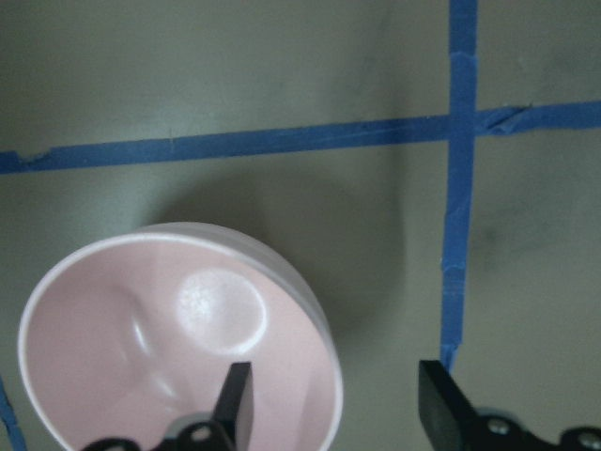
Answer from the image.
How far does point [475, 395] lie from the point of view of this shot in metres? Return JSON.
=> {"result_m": 0.210}
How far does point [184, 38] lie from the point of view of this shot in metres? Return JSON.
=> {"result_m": 0.166}
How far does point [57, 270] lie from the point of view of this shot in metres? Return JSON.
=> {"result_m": 0.145}
